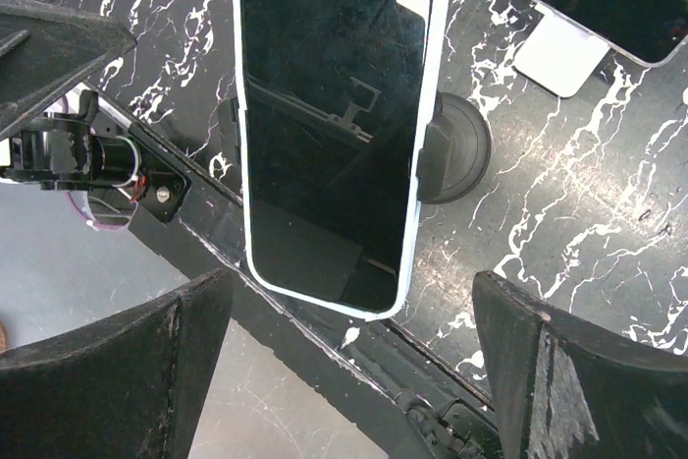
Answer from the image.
### To end up at the phone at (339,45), does the small white stand at (560,53) have to move farther from the camera or closer to it?
1: farther
2: closer
2

### Find the small white stand at (560,53) in the image. Is the phone to the right or left of it?
1: left
2: right
1

